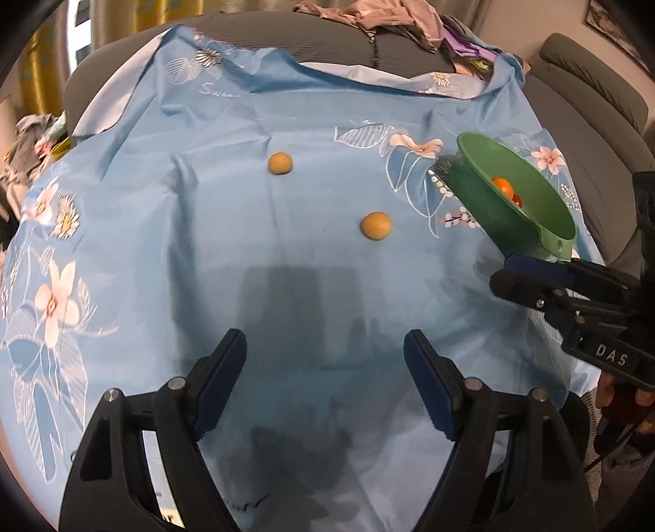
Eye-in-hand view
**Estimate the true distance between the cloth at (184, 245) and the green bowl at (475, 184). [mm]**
275

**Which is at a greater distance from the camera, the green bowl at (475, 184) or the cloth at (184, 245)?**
green bowl

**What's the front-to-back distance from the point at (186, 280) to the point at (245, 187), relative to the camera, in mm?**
78

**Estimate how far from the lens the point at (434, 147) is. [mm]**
301

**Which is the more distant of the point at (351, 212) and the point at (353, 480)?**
point at (351, 212)

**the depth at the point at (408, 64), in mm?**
467

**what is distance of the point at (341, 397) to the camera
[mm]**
145

